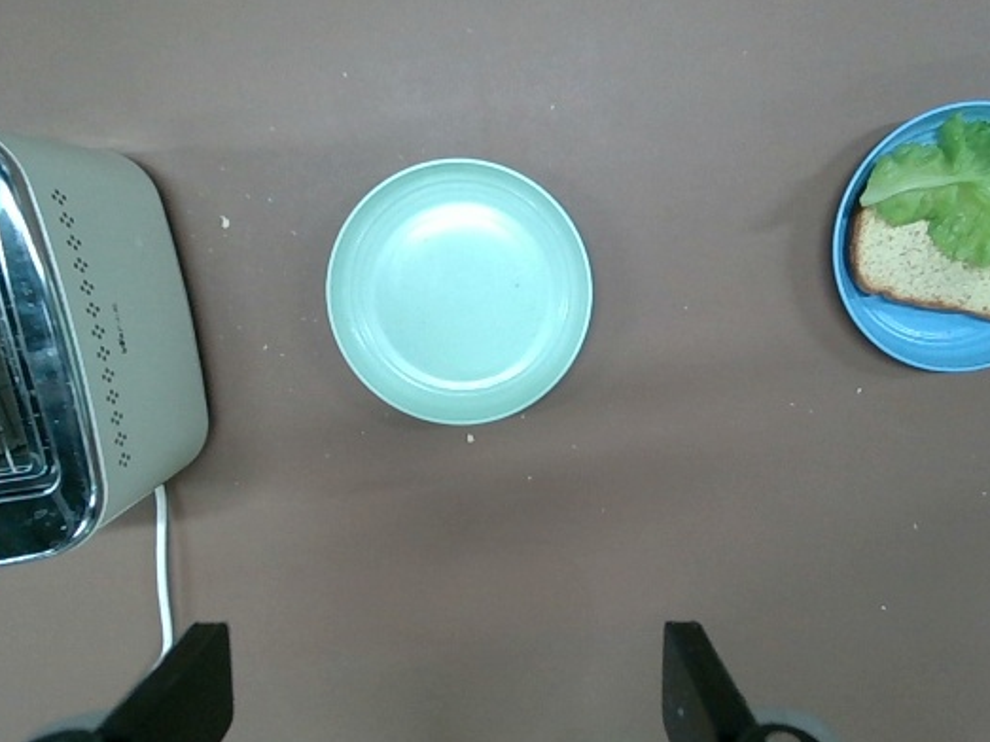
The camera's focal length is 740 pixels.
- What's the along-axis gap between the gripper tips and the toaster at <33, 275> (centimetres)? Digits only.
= 23.3
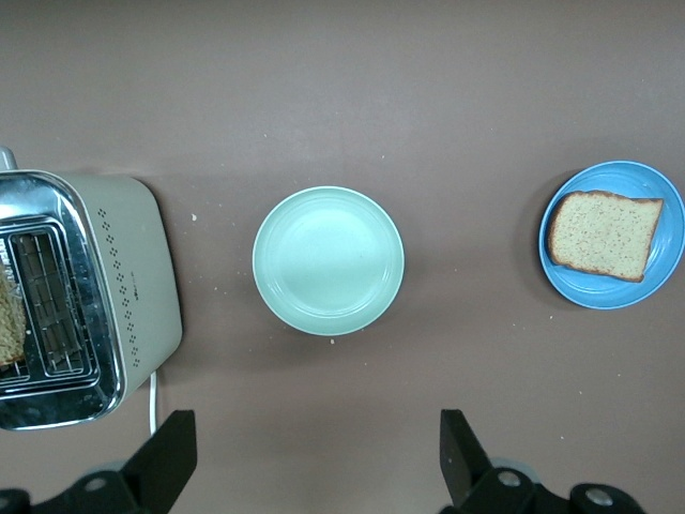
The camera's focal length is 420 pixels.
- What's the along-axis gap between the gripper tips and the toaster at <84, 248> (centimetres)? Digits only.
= 22.0
